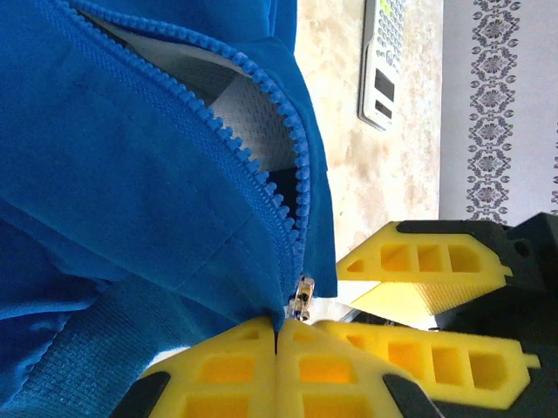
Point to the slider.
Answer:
(302, 299)

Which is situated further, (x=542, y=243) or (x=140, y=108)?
(x=542, y=243)

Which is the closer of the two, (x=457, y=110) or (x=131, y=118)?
(x=131, y=118)

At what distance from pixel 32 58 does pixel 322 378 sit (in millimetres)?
99

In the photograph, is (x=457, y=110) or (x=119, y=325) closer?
(x=119, y=325)

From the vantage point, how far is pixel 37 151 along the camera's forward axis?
0.085m

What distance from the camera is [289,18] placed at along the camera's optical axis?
8.48 inches

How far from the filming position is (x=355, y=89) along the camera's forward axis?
0.356m

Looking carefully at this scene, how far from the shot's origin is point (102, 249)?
9.4cm

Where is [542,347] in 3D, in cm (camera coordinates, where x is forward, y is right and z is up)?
(10.4, 8.2, -4.1)

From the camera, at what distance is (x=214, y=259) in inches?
3.53

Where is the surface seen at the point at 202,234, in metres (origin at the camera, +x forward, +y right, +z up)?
(0.089, -0.018, -0.006)

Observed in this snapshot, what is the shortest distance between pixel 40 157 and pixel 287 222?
0.212 feet

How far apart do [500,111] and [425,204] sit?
0.225m

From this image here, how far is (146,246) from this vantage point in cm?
9.3

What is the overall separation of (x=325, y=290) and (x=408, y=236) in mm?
38

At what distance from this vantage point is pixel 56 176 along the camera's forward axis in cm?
8.8

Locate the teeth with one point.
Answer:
[247, 155]

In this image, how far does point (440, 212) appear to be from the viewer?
70.4 cm
